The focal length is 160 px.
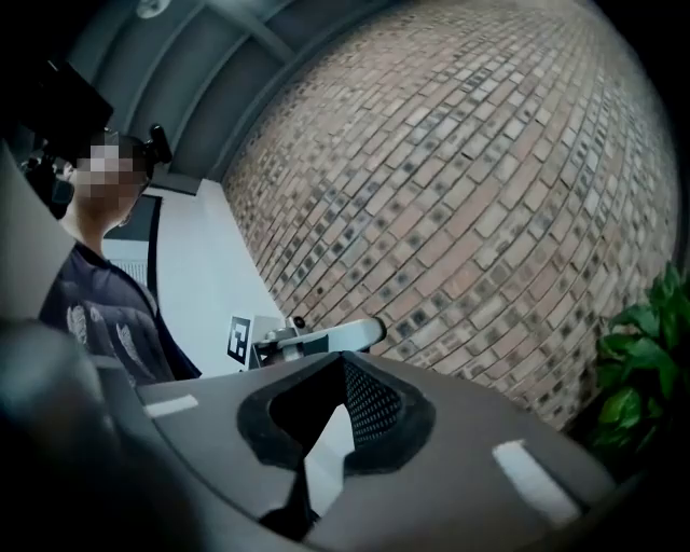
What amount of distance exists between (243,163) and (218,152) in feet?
1.418

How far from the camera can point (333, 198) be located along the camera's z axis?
0.616 metres

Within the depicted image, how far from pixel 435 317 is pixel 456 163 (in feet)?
1.615

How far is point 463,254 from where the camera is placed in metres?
0.407

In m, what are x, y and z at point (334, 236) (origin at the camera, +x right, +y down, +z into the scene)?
(-0.034, -0.138, 0.615)

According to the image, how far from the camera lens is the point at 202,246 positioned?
31.74 inches

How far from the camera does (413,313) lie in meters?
0.477

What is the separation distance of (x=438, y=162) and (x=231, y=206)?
136.1 cm

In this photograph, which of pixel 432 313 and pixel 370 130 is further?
pixel 370 130

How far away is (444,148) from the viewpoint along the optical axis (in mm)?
411

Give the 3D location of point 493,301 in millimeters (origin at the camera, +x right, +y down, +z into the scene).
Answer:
(425, 82, 363)

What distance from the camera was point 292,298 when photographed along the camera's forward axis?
0.728 m

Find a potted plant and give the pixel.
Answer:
(642,355)

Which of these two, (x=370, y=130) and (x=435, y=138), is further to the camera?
(x=370, y=130)

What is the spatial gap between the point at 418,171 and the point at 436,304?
1.407 ft

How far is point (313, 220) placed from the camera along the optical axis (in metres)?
0.667

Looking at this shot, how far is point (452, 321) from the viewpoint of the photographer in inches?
16.53
